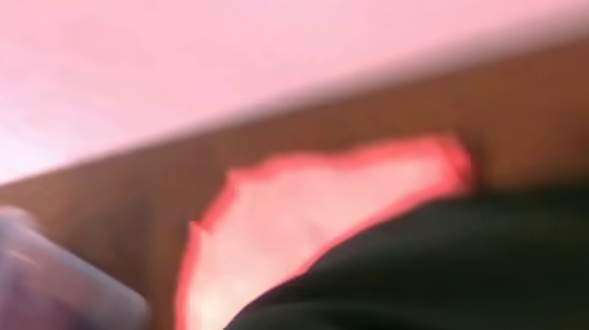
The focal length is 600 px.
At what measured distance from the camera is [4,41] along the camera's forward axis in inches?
20.09

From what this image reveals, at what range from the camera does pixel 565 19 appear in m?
0.35

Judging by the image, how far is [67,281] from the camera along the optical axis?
41.6cm

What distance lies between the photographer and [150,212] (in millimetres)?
561

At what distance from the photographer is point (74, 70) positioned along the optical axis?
525 millimetres

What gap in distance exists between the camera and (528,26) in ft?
1.19

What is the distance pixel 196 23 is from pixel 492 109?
0.21 m

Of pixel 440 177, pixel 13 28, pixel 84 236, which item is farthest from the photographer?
pixel 84 236

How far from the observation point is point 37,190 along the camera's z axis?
0.77m

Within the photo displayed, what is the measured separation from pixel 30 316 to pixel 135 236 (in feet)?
0.57

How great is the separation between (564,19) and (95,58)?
349 millimetres

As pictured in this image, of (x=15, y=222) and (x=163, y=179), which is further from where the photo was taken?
(x=163, y=179)

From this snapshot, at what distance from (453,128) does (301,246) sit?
0.12 meters

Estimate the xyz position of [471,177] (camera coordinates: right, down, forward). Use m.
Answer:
(0.097, 0.008, 0.346)

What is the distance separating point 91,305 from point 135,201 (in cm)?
17.2

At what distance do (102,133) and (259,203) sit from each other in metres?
0.27

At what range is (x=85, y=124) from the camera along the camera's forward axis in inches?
24.15

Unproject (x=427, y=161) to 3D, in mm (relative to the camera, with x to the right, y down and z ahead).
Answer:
(76, -2, 359)

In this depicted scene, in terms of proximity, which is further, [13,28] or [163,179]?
[163,179]

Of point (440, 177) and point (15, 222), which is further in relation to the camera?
point (15, 222)

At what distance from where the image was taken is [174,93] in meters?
0.52

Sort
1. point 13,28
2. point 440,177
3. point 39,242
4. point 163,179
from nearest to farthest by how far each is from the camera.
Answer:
point 440,177 → point 39,242 → point 13,28 → point 163,179

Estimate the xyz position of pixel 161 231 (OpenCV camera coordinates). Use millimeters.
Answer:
(-121, 60, 532)
